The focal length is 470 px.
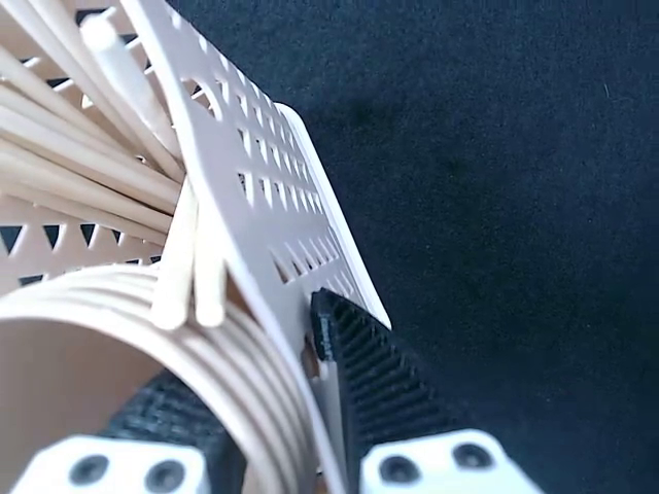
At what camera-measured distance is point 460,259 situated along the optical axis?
8.27 inches

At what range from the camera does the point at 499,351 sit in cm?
21.3

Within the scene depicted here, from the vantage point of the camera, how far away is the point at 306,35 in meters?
0.21

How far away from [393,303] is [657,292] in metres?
0.11

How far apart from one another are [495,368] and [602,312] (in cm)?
5.3

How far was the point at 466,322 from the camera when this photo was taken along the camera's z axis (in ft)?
0.70

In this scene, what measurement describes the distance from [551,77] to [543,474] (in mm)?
178

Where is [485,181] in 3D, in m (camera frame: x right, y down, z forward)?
(0.071, -0.026, 0.206)

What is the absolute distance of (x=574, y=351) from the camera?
0.689ft

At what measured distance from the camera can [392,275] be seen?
0.21 meters

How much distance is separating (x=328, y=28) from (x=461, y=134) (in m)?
0.07

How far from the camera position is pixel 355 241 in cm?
21.3

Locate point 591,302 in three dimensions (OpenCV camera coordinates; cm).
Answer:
(11.8, 2.7, 20.7)

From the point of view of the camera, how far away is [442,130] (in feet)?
0.67
